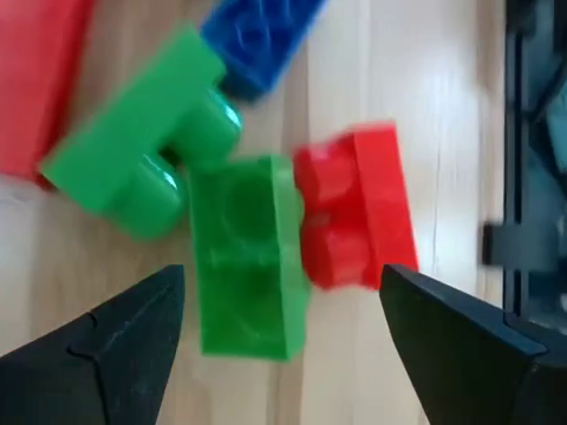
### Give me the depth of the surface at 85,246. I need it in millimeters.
129 mm.

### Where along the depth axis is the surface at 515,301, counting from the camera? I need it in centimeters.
22.5 cm.

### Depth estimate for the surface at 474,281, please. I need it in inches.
8.4 in.

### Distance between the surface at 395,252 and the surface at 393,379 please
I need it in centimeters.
7.5 cm.

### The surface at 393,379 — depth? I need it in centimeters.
18.7 cm.

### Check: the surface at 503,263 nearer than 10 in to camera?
Yes.

